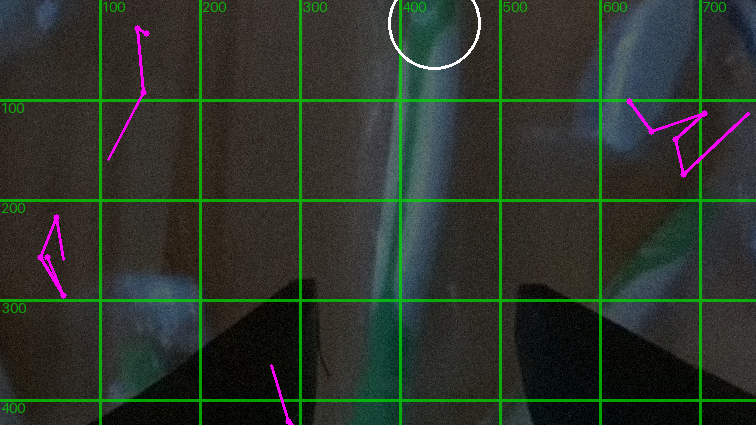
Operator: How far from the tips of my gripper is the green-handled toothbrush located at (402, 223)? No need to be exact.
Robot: 3 centimetres.
